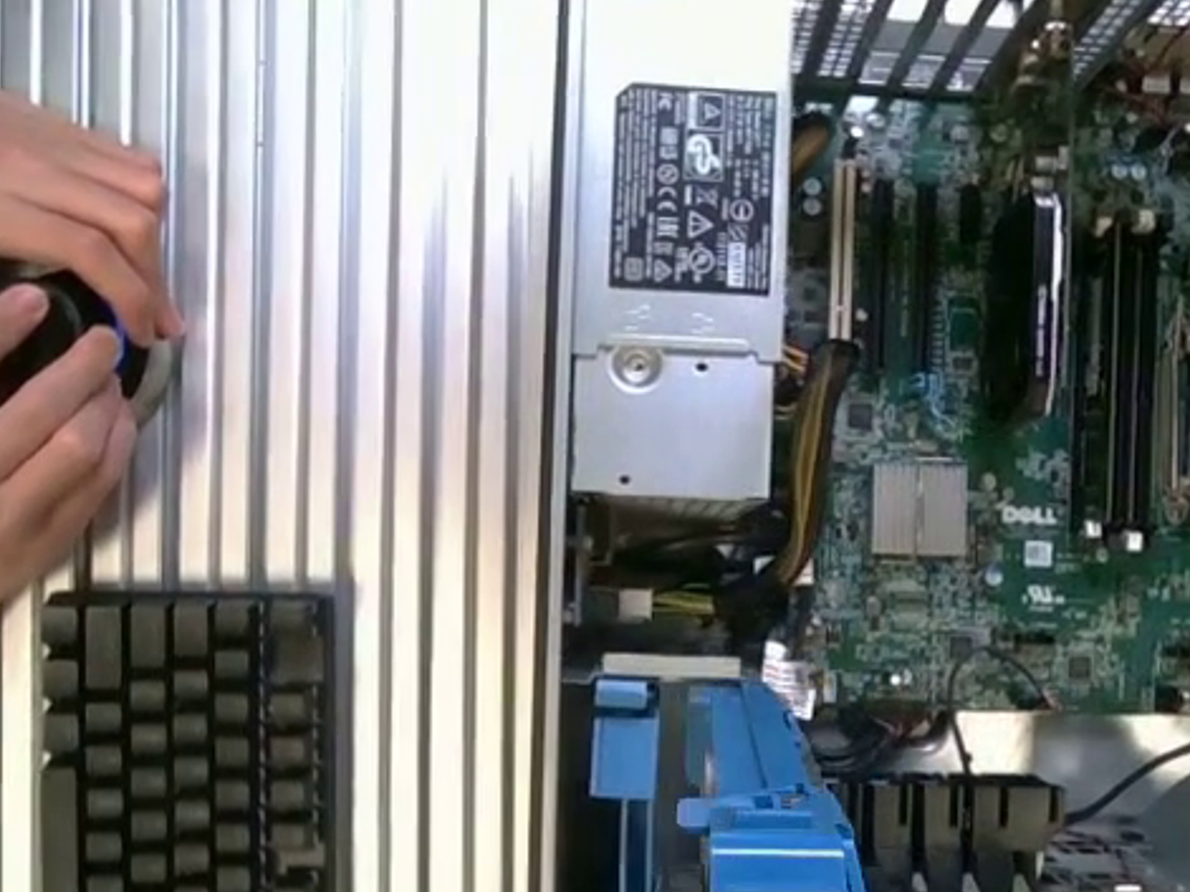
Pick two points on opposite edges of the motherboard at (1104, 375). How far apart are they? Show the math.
Actual size ~ 29.3 cm
Edges: (1104, 97), (1104, 711)
Size in pixels = 711 - 97 = 614 px
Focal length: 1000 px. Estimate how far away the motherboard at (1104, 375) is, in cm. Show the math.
Distance from the camera = focal length * actual size / size in pixels = 1000 * 29.3 / 614 = 47.7 cm
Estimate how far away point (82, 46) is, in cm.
47.0
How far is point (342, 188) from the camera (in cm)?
47.5
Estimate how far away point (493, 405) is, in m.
0.481
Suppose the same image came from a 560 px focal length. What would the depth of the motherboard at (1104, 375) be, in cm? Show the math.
Distance from the camera = focal length * actual size / size in pixels = 560 * 29.3 / 614 = 26.7 cm
